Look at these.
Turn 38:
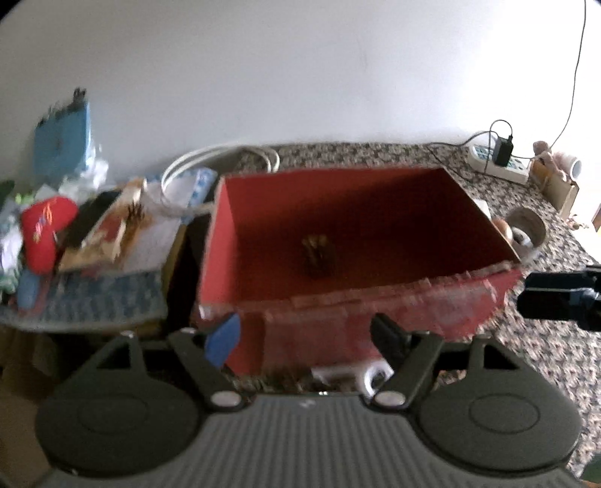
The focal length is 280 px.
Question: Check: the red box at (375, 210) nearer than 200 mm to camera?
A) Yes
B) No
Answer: B)

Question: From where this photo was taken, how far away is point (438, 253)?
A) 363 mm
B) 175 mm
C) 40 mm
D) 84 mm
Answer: A)

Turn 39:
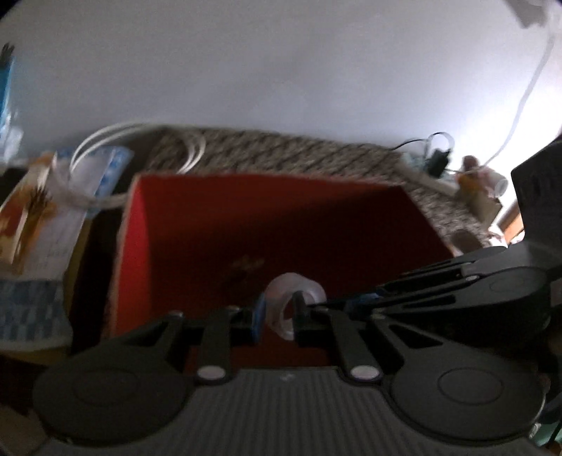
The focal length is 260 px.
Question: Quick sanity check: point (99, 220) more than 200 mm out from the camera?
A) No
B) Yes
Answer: B)

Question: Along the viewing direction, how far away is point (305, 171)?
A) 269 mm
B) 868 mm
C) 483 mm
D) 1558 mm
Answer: C)

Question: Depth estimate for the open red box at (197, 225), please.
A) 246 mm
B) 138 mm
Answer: A)

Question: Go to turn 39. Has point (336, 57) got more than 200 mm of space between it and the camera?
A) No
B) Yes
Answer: B)

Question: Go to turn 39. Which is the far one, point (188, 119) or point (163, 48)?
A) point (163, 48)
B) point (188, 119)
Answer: B)

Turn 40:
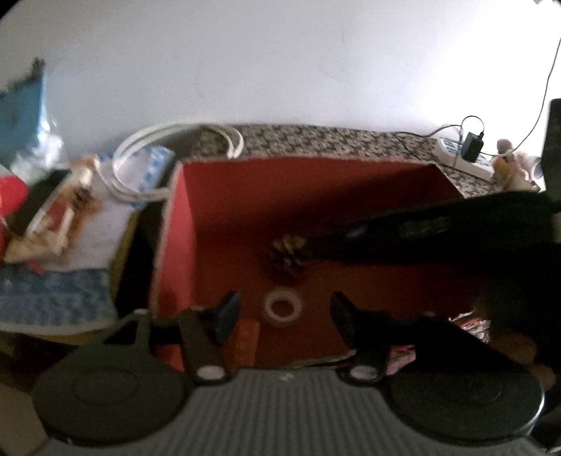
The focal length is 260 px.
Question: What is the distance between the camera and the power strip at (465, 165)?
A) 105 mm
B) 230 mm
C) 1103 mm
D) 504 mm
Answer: D)

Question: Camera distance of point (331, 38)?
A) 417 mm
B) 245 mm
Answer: A)

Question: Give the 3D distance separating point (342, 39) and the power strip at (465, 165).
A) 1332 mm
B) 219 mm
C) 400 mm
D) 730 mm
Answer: C)

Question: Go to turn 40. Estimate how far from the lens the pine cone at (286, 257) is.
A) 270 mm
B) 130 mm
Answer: A)

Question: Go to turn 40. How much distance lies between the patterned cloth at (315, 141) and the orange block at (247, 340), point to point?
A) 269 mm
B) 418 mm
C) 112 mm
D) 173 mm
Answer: B)

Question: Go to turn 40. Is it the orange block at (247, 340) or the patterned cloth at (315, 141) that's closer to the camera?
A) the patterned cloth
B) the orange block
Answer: B)

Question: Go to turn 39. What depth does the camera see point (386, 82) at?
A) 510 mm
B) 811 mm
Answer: A)

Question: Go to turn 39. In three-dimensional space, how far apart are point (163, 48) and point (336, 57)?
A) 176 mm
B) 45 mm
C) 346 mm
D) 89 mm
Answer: C)

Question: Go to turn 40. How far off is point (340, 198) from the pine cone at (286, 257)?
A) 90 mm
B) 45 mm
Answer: A)

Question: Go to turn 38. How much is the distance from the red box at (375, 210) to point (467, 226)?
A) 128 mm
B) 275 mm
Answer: A)

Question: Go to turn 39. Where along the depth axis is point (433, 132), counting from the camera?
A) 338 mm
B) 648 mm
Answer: B)

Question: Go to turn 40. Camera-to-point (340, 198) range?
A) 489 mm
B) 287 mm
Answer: B)

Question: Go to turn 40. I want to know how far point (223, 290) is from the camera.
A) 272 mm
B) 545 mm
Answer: A)

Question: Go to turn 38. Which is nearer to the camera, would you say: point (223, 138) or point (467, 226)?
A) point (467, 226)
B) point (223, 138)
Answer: A)

